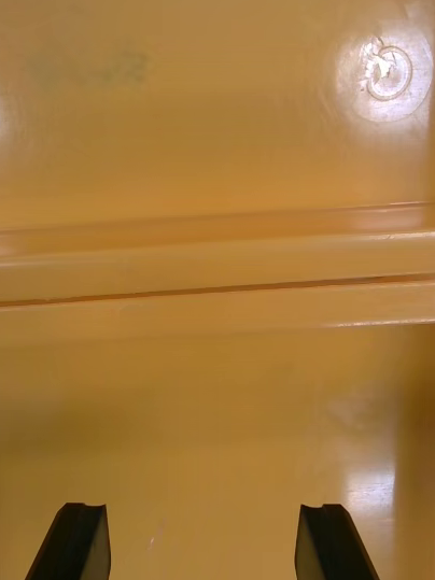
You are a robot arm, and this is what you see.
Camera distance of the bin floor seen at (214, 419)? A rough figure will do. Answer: The camera is 9 in from the bin floor seen at (214, 419).
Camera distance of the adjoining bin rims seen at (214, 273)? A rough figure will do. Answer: The camera is 5 in from the adjoining bin rims seen at (214, 273).
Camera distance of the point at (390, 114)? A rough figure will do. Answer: The camera is 8 in from the point at (390, 114).
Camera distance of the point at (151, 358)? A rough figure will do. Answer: The camera is 8 in from the point at (151, 358).
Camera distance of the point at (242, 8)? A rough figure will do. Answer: The camera is 7 in from the point at (242, 8).
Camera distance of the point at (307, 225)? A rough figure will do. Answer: The camera is 7 in from the point at (307, 225).
